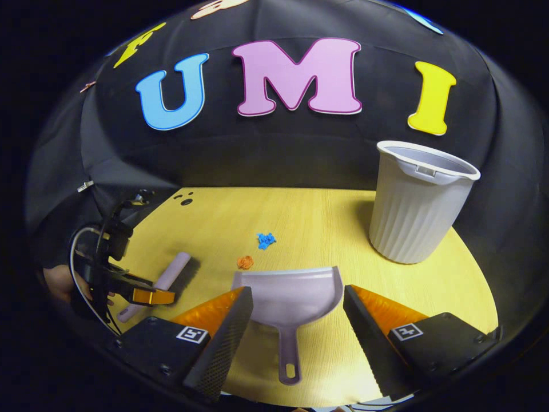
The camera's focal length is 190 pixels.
Relative to the white ribbed garbage bin at pixel (x=415, y=199), the matching pink dustpan at pixel (x=287, y=294) is further back by 6 cm.
The blue scrap at pixel (x=266, y=240) appears at a camera distance of 43 cm.
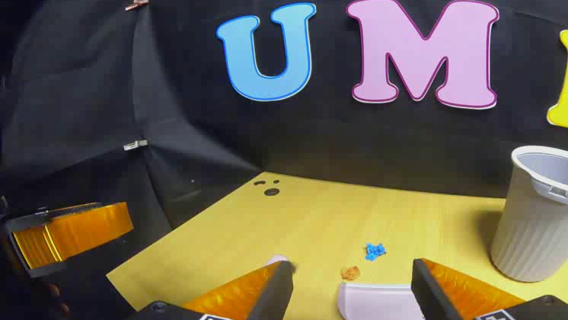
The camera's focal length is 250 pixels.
The pale dustpan at pixel (x=385, y=309) appears at a camera distance of 30 cm.
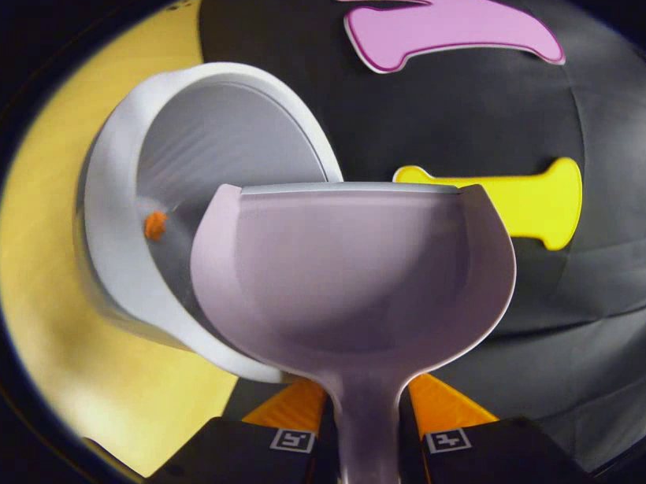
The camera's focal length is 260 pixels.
Pixel (x=489, y=419) appears at a camera distance of 6 cm.
